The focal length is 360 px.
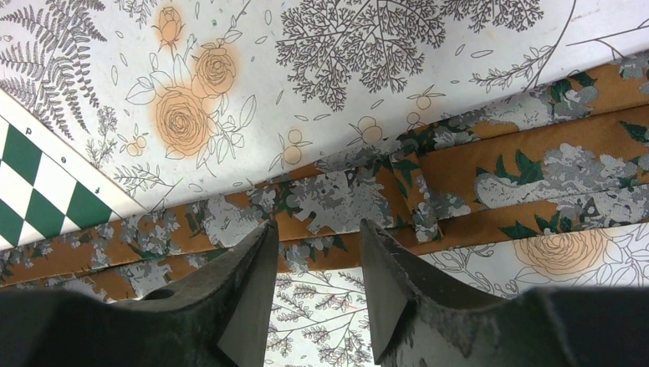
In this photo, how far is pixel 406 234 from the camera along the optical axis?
7.20 inches

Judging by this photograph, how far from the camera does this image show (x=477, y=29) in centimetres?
16.3

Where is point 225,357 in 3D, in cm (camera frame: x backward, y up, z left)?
(-7.0, -3.4, 1.9)

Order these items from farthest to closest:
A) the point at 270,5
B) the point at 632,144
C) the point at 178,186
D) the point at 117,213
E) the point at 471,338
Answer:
the point at 117,213, the point at 178,186, the point at 270,5, the point at 632,144, the point at 471,338

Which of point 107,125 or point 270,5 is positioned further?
point 107,125

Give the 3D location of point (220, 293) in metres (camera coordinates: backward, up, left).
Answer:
(-0.076, -0.023, 0.022)

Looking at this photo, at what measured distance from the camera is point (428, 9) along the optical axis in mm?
167

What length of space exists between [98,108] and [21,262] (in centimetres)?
16.4

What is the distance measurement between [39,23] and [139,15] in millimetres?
87

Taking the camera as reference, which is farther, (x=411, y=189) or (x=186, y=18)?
(x=186, y=18)

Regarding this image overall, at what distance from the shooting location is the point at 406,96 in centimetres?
18.0

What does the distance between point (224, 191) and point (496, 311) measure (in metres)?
0.208

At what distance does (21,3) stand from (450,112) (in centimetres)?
29.1

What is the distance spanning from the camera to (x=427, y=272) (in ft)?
0.296

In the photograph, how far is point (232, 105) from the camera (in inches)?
8.36

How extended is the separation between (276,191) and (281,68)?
0.067 m

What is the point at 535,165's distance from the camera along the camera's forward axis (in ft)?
0.530

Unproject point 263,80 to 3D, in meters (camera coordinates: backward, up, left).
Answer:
(-0.202, 0.058, 0.034)

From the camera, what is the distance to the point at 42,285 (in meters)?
0.308

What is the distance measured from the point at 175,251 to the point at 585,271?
23.5 centimetres

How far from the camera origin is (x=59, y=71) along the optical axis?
248mm

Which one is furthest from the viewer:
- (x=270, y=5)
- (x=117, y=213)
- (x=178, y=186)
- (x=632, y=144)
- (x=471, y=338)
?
(x=117, y=213)
